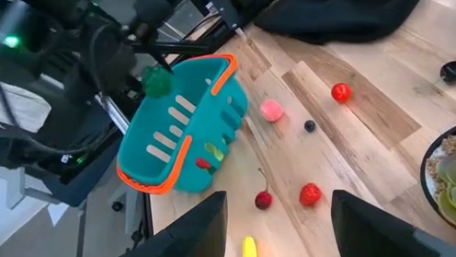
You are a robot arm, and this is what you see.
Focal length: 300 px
Which of the strawberry at (311, 193) and the pink ball at (272, 110) is the more distant one from the gripper's fingertips? The pink ball
Is the end effector offset to the right relative to the red ball at (342, 89)? Write 1 for yes and 0 for no. 0
As seen in the frame, should the red ball at (342, 89) be carried up or down to reach the strawberry at (311, 193)? Down
